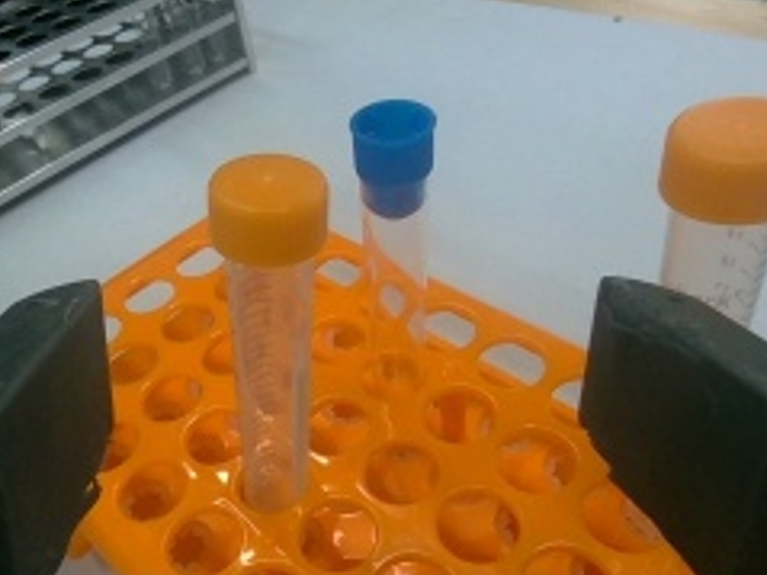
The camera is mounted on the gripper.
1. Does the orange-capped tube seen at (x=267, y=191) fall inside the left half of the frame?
yes
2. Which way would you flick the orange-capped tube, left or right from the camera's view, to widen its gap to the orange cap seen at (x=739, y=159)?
left
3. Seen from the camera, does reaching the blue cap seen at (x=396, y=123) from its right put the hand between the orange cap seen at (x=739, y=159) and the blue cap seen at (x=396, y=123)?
yes
